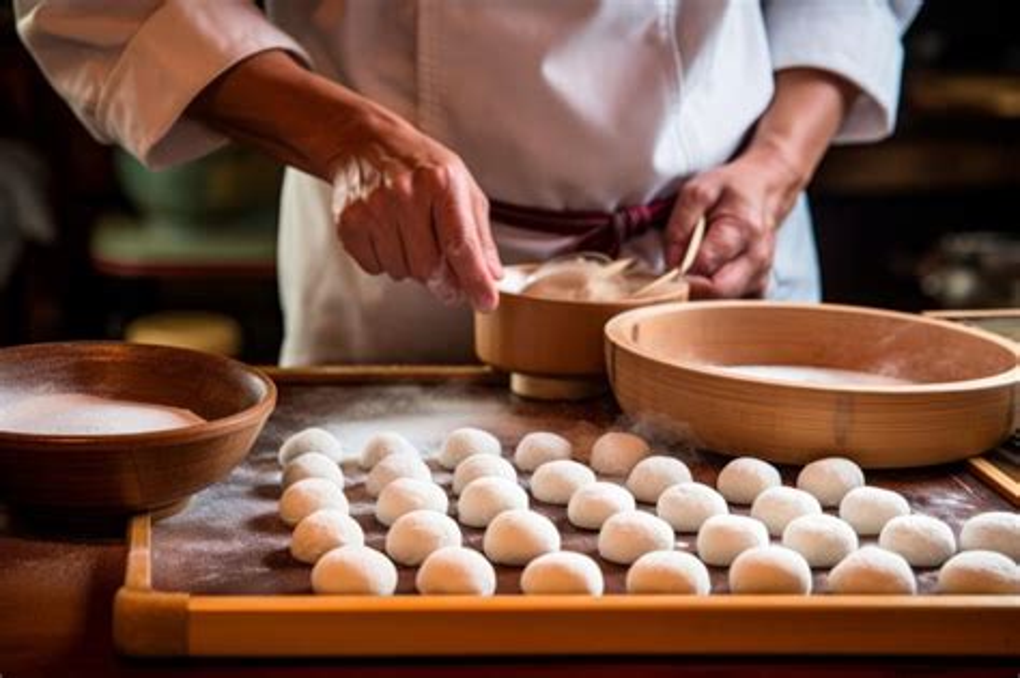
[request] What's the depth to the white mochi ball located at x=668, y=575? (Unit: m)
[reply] 1.27 m
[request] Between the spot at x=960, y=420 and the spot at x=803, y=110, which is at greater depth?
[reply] the spot at x=803, y=110
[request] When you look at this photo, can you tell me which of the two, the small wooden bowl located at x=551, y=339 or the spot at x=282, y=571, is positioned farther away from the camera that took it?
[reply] the small wooden bowl located at x=551, y=339
